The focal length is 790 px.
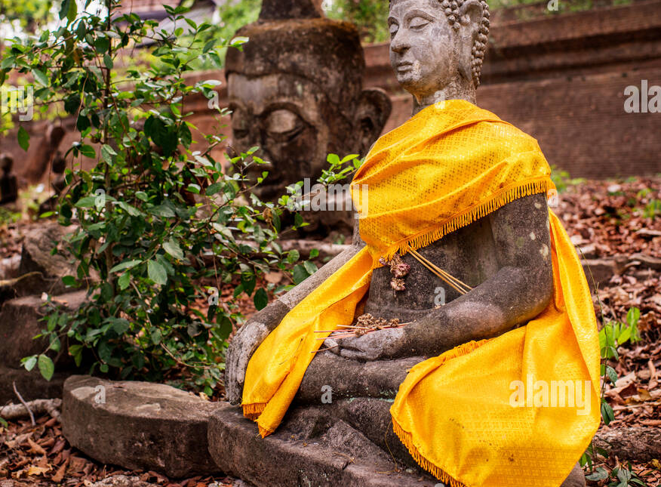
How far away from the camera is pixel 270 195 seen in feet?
19.2

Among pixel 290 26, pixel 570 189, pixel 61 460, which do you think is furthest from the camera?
pixel 570 189

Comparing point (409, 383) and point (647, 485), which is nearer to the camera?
point (409, 383)

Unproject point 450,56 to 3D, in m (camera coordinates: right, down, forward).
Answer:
(0.40, -0.63, 2.65)

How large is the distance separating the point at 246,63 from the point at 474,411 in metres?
4.19

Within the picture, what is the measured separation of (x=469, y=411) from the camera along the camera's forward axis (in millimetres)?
2162

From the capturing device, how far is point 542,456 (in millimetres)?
2099

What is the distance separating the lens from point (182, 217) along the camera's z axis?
373 centimetres

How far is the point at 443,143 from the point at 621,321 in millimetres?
2517

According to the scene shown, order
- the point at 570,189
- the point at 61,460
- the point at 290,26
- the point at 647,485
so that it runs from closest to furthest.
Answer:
the point at 647,485
the point at 61,460
the point at 290,26
the point at 570,189

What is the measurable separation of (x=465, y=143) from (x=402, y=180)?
24 centimetres

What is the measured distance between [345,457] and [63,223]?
85.1 inches

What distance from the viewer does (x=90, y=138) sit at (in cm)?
399

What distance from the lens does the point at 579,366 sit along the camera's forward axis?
2.30 meters

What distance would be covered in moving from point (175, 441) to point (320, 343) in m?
1.05

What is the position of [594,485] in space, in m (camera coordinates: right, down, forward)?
(1.04, 0.95, 3.14)

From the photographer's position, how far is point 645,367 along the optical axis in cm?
430

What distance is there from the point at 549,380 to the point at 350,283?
2.73ft

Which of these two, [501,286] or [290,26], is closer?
[501,286]

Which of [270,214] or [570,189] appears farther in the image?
[570,189]

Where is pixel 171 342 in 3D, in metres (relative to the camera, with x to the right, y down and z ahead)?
(-0.83, 0.52, 4.14)

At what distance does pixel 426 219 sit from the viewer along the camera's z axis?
250 cm

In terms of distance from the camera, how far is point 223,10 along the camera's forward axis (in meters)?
11.8
